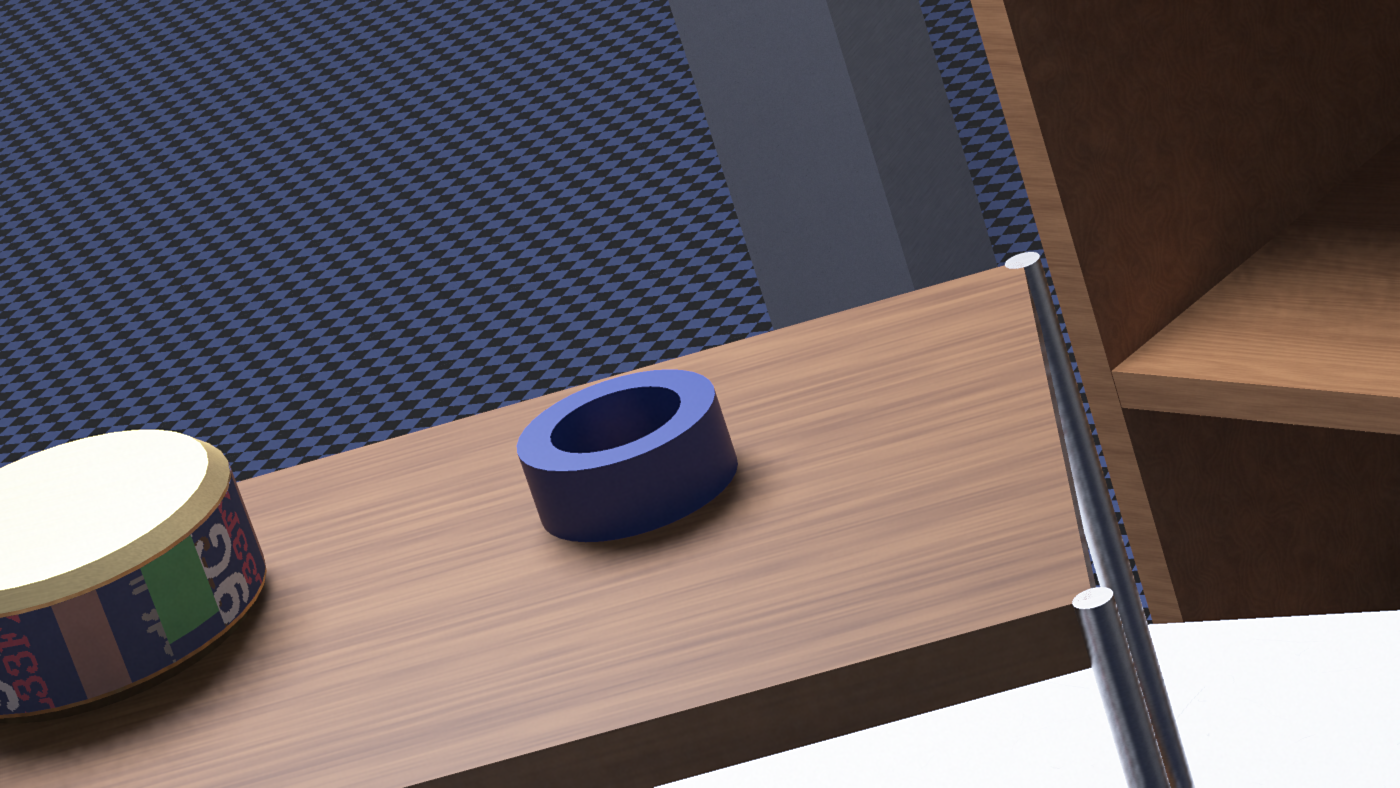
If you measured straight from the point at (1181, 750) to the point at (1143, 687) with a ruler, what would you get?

0.02m.

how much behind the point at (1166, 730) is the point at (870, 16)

2.52m.

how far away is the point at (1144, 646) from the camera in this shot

1.23m.

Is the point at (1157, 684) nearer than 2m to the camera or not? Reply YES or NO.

YES.

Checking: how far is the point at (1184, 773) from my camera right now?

1.24m.

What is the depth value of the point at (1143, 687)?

1.23m.

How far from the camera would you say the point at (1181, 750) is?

1.24m.

